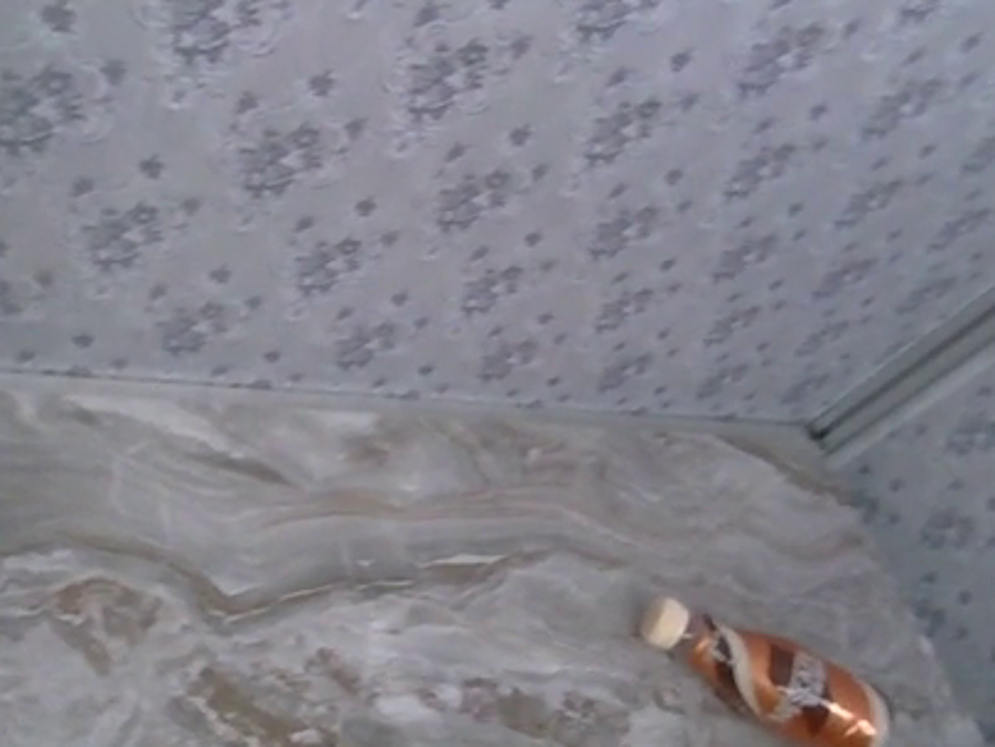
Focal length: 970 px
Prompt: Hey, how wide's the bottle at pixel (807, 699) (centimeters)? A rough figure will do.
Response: 5

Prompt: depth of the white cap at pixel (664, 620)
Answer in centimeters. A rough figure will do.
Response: 62

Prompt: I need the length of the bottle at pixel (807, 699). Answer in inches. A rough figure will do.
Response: 7

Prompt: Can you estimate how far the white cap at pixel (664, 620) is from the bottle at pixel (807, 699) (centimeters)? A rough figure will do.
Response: 10

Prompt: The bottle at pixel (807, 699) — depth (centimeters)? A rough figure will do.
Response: 61

